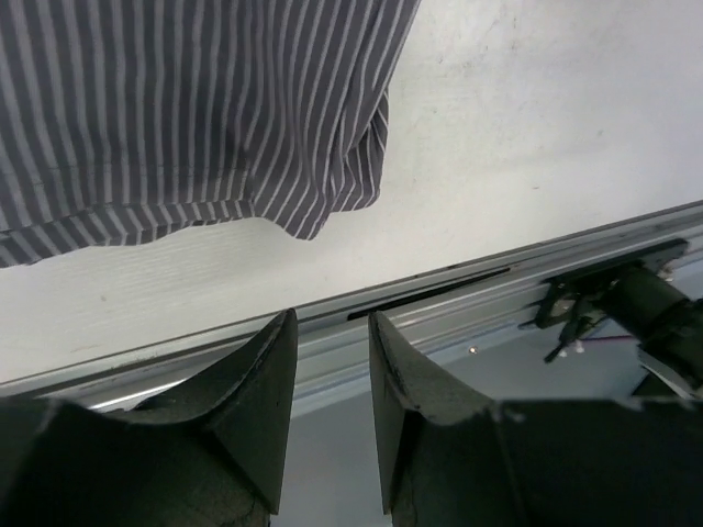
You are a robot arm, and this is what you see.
- lateral offset of the rail at <461, 296> from the gripper fingers? Roughly is fine.
- Right: 98 millimetres.
- lateral offset of the underwear at <187, 110> from the gripper fingers? Roughly is fine.
- Left: 61 millimetres.
- Quick check: fingertips to the underwear at <187, 110>, along the approach axis, how far? Roughly is fine.
- Roughly 76 millimetres.
